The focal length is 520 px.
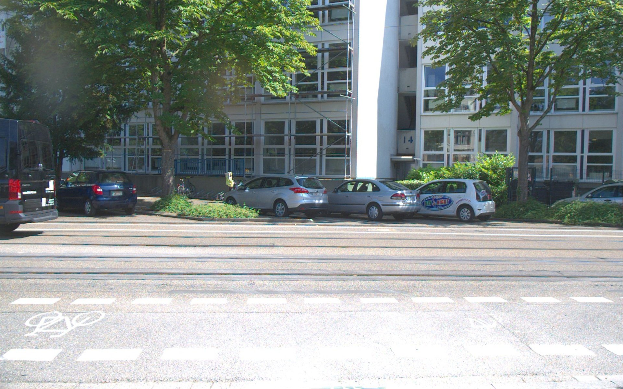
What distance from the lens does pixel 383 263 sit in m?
9.29

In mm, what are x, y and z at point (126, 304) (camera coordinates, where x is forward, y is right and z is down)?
(6365, -2308, 1316)

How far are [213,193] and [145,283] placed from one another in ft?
66.6

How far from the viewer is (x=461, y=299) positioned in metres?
6.78

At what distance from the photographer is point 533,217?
62.7ft

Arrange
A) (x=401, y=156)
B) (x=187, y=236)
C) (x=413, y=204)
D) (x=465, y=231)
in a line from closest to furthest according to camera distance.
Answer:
1. (x=187, y=236)
2. (x=465, y=231)
3. (x=413, y=204)
4. (x=401, y=156)

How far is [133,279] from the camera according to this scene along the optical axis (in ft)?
25.1

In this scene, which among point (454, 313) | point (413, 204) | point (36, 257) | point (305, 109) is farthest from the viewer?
point (305, 109)

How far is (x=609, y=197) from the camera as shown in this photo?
19.6 meters

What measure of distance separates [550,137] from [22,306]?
30.3 metres

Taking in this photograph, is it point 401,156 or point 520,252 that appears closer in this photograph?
point 520,252

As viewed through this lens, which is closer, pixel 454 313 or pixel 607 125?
pixel 454 313

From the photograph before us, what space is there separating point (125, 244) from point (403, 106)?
27117mm

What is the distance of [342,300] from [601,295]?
359 cm

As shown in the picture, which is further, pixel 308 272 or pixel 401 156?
pixel 401 156

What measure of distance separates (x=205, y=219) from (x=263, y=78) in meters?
6.00

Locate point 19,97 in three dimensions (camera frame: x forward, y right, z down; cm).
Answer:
(2267, -1284, -388)

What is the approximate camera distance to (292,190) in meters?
17.8

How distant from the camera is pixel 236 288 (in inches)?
287

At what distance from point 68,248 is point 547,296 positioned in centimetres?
896

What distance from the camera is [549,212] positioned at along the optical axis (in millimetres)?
19259

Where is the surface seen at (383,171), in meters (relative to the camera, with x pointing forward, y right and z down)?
(30.75, 3.91, -1.10)

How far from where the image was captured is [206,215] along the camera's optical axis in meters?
16.9
